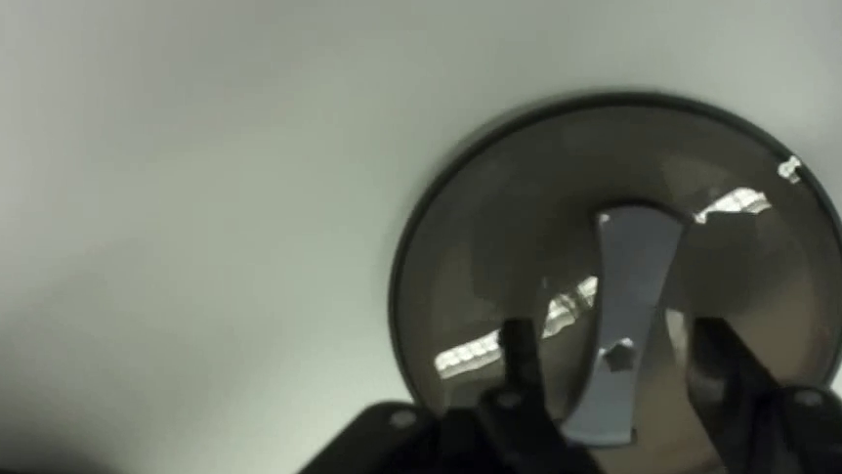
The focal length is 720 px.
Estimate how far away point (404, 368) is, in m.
0.19
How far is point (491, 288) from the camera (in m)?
0.18
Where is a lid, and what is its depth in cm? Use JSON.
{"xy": [627, 217], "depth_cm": 16.3}
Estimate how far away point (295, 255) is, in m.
0.18
